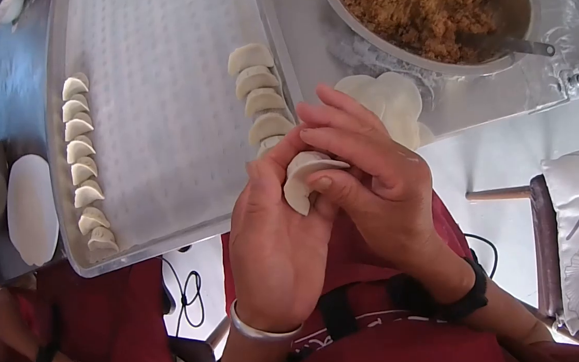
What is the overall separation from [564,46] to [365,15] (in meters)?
0.346

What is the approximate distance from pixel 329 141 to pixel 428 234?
102 mm

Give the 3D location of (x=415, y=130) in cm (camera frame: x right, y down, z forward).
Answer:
(15.0, -6.2, 36.2)

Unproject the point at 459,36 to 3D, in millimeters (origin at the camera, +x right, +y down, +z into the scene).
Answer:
(217, -194, 348)

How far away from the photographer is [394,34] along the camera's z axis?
1.223 ft

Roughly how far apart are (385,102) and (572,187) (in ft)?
1.511

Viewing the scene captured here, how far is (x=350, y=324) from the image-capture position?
29.4cm

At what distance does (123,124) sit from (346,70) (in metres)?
0.324

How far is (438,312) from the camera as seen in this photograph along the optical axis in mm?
262

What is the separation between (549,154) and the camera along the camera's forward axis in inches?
36.41

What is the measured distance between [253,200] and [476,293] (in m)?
0.214

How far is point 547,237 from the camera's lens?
0.498m

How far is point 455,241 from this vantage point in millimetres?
425

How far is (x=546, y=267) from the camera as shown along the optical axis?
1.646ft

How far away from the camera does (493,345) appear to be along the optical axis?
0.198 meters

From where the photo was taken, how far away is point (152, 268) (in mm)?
659

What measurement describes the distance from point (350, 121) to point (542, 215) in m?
0.562

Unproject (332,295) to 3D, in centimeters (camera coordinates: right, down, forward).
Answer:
(4.4, 12.4, 32.9)
